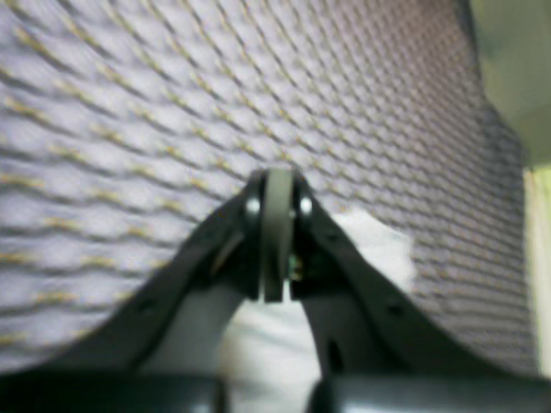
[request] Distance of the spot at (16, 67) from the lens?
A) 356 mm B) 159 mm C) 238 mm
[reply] B
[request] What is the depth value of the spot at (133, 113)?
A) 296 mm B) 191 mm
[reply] B
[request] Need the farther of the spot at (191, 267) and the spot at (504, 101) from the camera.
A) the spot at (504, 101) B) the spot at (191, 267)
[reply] A
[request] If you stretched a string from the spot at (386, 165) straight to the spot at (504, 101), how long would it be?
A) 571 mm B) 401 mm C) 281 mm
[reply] B
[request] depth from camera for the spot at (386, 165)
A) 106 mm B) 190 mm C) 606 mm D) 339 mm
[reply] D
